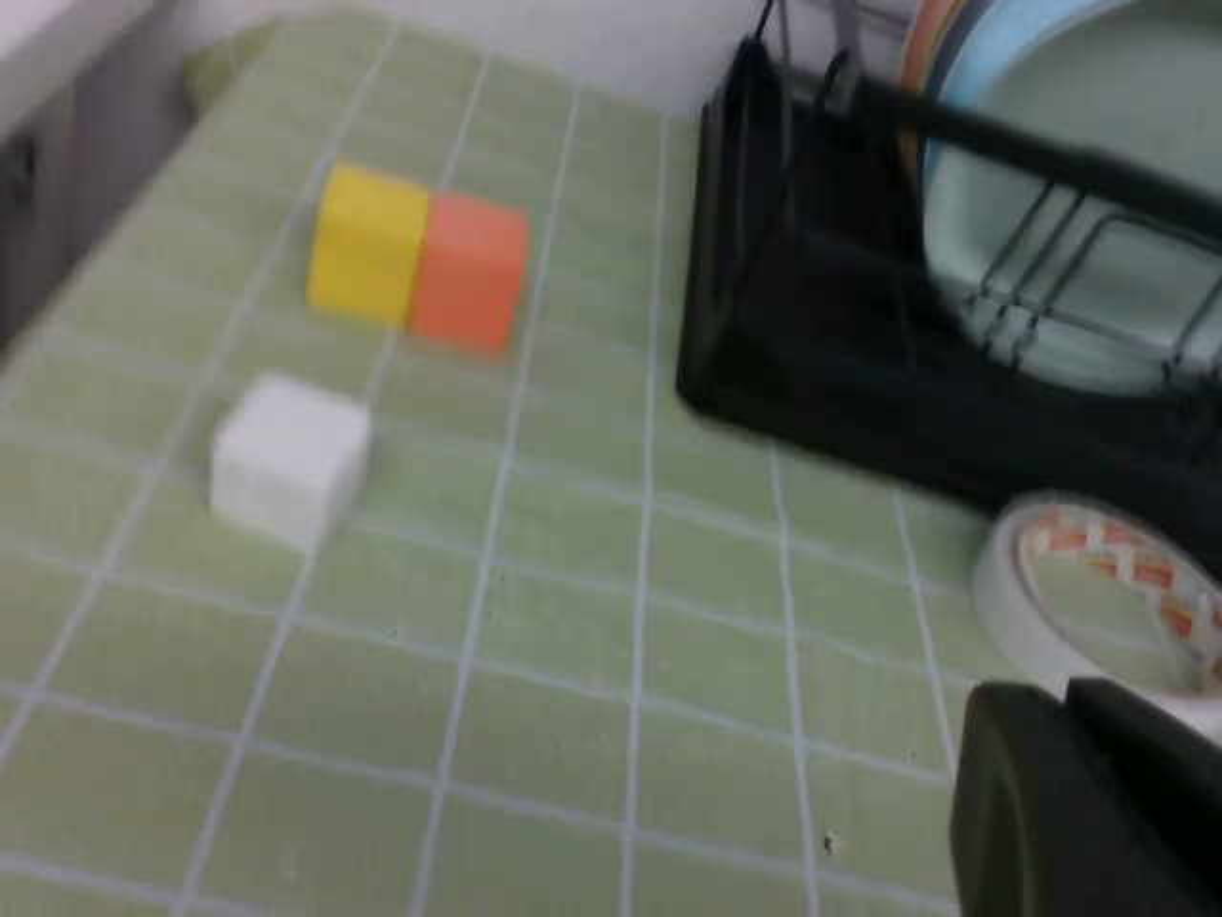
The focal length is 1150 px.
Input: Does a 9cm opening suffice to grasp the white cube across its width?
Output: yep
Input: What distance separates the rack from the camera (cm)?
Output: 43.5
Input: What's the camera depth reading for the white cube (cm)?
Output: 32.4
